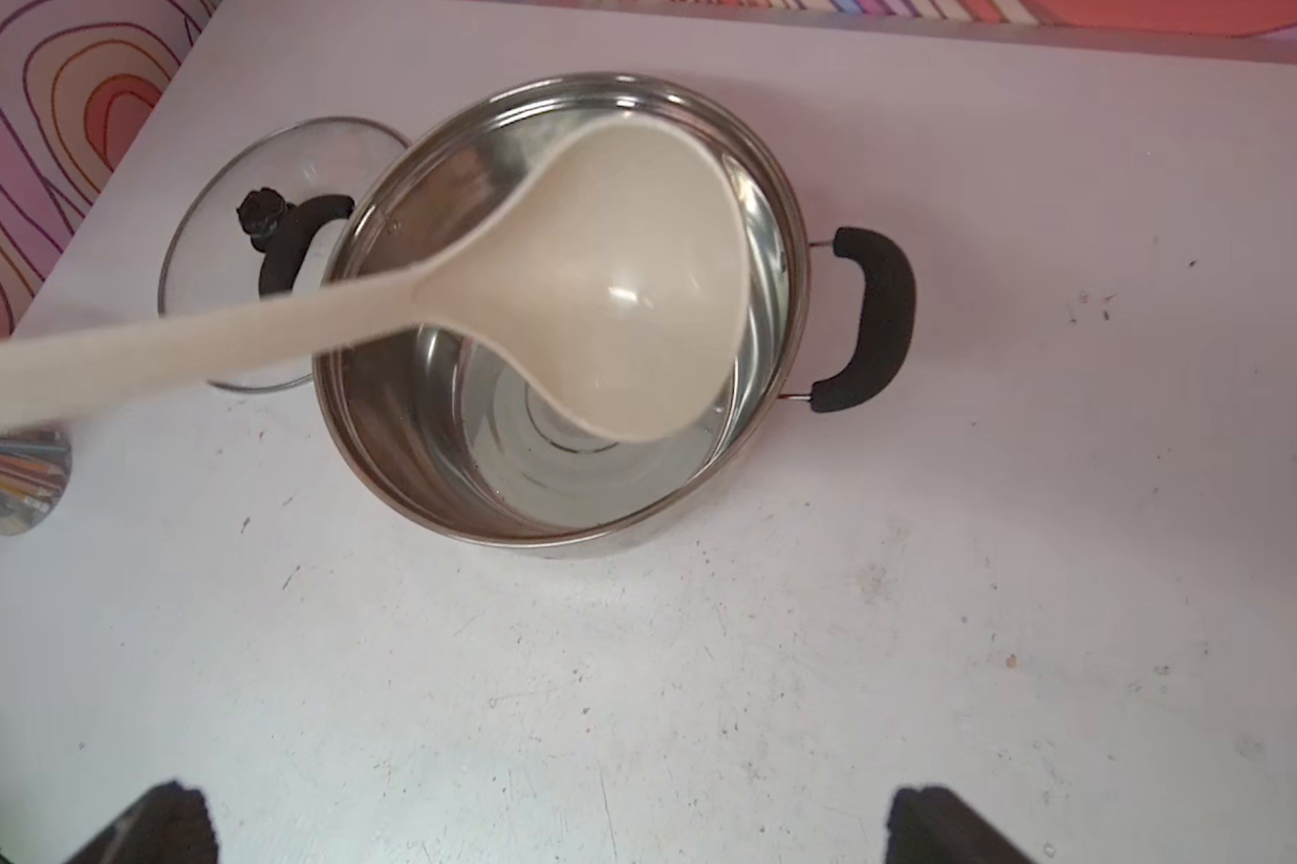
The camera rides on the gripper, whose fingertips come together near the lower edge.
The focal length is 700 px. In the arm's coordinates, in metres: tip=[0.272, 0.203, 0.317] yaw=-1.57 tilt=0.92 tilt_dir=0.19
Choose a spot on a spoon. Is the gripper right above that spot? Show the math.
Spoon: pixel (599, 278)
Spot straight below the gripper: (698, 794)
Offset right in the image ≈ -0.009 m
Offset up in the image ≈ 0.143 m
Image right, in the arm's axes = (cos(yaw), sin(yaw)) = (cos(-1.57), sin(-1.57)) = (0.001, -1.000)
Image up, in the arm's axes = (-sin(yaw), cos(yaw)) = (1.000, 0.001)
Move = offset right * image right + offset up * image up = -0.009 * (0.001, -1.000) + 0.143 * (1.000, 0.001) = (0.143, 0.009) m
New position = tip + move = (0.272, 0.203) + (0.143, 0.009) = (0.415, 0.212) m
Length of the move = sqrt(0.143^2 + 0.009^2) = 0.143 m
Lined up (within 0.02 m)? 0.143 >= 0.02, so no
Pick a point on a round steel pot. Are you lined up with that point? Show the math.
Round steel pot: pixel (452, 439)
Spot straight below the gripper: (698, 794)
Offset right in the image ≈ -0.148 m
Offset up in the image ≈ 0.195 m
Image right, in the arm's axes = (cos(yaw), sin(yaw)) = (cos(-1.57), sin(-1.57)) = (0.001, -1.000)
Image up, in the arm's axes = (-sin(yaw), cos(yaw)) = (1.000, 0.001)
Move = offset right * image right + offset up * image up = -0.148 * (0.001, -1.000) + 0.195 * (1.000, 0.001) = (0.195, 0.148) m
New position = tip + move = (0.272, 0.203) + (0.195, 0.148) = (0.467, 0.351) m
Length of the move = sqrt(0.195^2 + 0.148^2) = 0.245 m
Lined up (within 0.02 m)? 0.245 >= 0.02, so no
